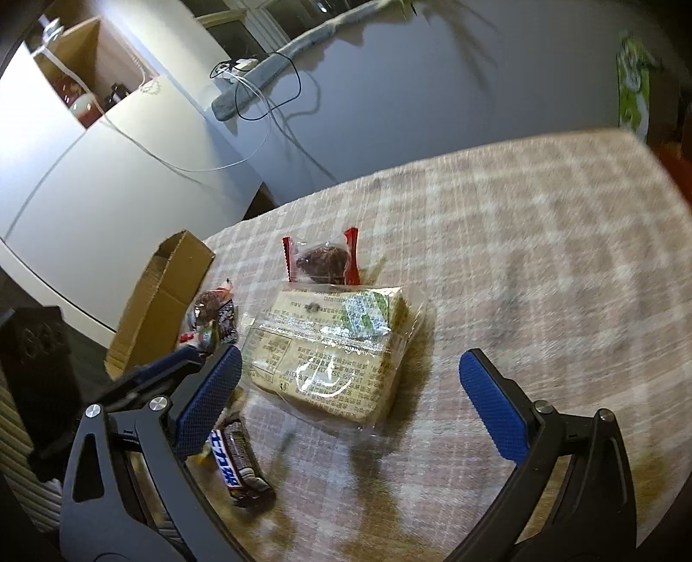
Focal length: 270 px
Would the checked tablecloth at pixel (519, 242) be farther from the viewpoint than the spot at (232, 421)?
nope
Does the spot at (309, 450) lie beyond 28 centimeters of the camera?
nope
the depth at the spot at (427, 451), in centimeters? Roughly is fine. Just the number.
12
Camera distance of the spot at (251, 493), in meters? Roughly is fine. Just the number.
0.13
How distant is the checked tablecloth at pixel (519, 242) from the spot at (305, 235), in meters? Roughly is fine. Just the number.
0.21
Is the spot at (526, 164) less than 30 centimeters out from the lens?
yep
